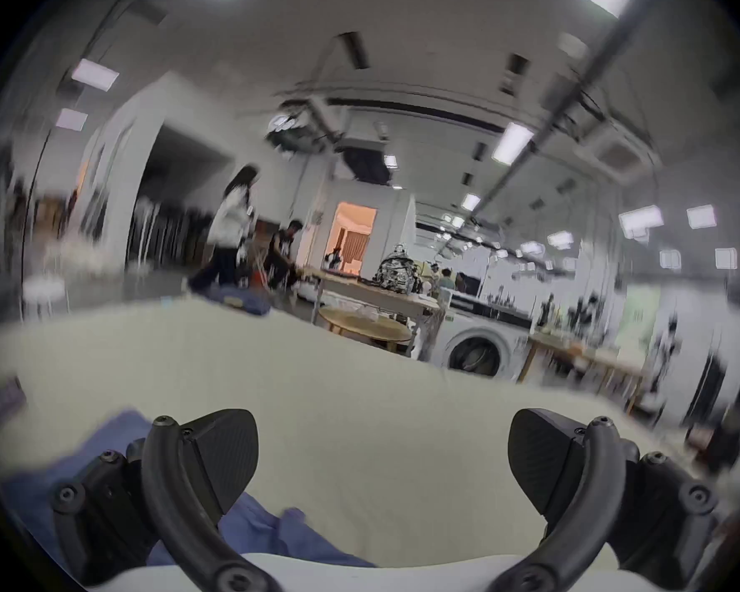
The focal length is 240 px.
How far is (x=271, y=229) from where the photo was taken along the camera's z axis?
512.0 cm

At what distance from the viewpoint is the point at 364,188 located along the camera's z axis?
6.23m

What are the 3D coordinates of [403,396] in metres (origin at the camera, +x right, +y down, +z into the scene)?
(0.087, 0.268, 0.590)

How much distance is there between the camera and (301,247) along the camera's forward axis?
5944 mm

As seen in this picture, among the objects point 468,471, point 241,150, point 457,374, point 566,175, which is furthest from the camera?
point 566,175

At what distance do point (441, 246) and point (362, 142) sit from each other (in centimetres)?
446.1

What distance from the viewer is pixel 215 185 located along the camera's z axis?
3.95m

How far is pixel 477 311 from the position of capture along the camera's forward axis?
131.4 centimetres

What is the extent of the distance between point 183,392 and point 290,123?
19.715 ft

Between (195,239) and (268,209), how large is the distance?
217.5cm

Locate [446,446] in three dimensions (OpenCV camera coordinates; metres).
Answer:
(0.157, 0.314, 0.415)

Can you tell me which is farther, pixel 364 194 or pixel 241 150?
pixel 364 194

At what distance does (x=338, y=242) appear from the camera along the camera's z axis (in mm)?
6707

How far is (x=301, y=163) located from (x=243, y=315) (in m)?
6.27

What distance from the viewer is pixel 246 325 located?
0.71 m

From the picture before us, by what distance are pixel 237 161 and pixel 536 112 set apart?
5.73 m

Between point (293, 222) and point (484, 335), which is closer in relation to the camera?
point (484, 335)

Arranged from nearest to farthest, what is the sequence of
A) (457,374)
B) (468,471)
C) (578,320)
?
1. (468,471)
2. (457,374)
3. (578,320)

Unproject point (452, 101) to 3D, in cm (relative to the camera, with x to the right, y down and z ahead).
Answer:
(143.4, -351.0, 316.8)

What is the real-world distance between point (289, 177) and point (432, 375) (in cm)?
641.8

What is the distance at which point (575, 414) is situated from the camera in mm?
613

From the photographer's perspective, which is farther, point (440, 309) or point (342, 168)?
point (342, 168)

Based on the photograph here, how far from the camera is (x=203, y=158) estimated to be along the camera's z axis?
3.80 m
